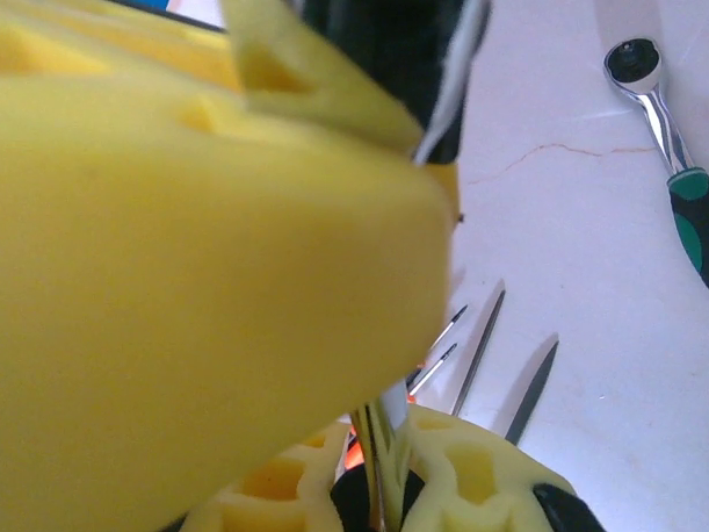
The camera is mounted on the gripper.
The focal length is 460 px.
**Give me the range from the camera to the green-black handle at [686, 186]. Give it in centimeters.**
21.3 centimetres.

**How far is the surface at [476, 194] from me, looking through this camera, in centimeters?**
31.5 centimetres.

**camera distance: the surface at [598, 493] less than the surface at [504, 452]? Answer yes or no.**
No.

